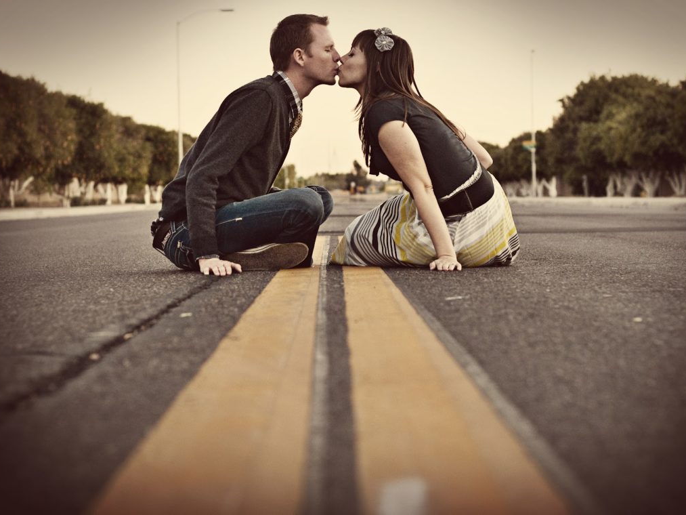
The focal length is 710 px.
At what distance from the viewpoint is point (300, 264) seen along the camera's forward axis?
4705 mm

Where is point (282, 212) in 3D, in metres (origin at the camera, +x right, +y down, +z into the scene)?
(-0.36, -0.27, 4.29)

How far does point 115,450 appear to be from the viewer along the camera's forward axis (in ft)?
4.72

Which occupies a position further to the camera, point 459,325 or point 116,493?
point 459,325

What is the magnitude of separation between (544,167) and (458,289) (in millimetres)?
63526

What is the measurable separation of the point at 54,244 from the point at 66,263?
2738mm

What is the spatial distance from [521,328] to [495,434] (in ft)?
3.58

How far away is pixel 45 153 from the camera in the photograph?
3139 centimetres

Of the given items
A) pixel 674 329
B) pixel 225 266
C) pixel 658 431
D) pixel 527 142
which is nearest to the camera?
pixel 658 431

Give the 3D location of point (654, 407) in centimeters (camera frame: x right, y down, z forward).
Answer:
(73, 35, 165)

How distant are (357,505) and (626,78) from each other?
5099 cm

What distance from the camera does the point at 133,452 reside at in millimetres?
1422

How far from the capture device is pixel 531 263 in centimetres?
483

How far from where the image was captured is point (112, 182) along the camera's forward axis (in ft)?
171

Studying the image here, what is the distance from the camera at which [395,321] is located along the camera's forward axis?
2.70 meters

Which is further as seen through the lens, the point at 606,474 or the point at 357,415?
the point at 357,415

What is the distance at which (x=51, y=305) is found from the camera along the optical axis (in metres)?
3.26

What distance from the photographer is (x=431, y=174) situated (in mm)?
4320

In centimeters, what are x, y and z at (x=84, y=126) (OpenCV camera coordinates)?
(-1435, -727, 3978)

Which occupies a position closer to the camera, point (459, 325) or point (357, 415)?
point (357, 415)

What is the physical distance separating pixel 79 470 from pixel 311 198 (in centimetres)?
312

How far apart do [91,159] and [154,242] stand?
38237 millimetres

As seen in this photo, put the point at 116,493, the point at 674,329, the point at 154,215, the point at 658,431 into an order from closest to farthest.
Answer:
1. the point at 116,493
2. the point at 658,431
3. the point at 674,329
4. the point at 154,215
